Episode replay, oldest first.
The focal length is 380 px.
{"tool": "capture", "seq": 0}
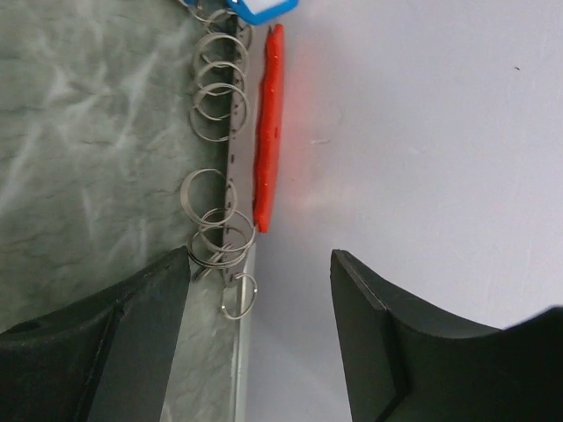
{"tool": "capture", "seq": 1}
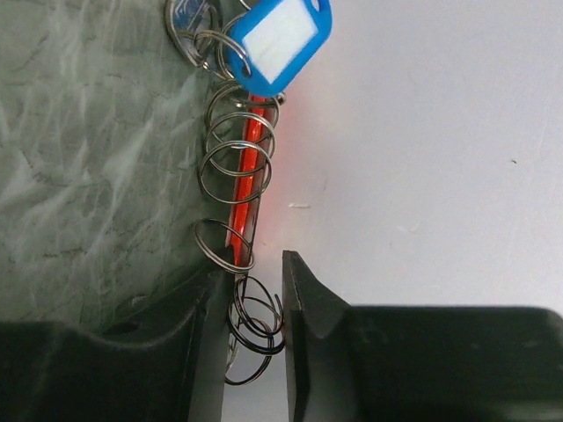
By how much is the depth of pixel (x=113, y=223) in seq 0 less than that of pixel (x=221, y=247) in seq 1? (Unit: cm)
2.1 cm
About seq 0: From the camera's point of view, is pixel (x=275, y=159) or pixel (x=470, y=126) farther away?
Pixel (x=275, y=159)
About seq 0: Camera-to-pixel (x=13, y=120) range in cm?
9.3 cm
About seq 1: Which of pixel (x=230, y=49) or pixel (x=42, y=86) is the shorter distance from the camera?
Pixel (x=42, y=86)
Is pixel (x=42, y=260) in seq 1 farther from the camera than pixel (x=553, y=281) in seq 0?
No
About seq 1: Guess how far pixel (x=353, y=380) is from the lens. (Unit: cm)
3.7 cm
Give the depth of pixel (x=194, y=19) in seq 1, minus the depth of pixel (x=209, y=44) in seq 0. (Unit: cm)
-4.6 cm
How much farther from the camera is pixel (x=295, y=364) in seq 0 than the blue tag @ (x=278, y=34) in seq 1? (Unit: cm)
13.4 cm
